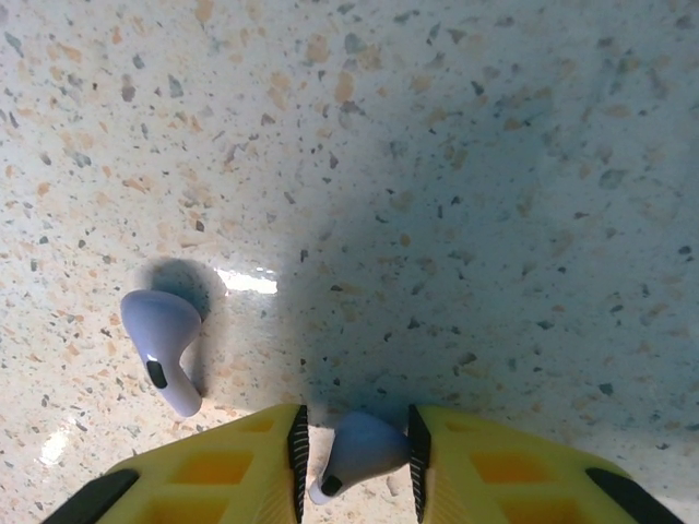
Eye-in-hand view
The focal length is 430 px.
The point at (300, 174) appears at a camera distance of 3.0 in.
distance from the point at (443, 274) to the point at (237, 324) is roughly 1.8 in
The distance from the point at (56, 456) to the point at (465, 38) is 5.9 in.
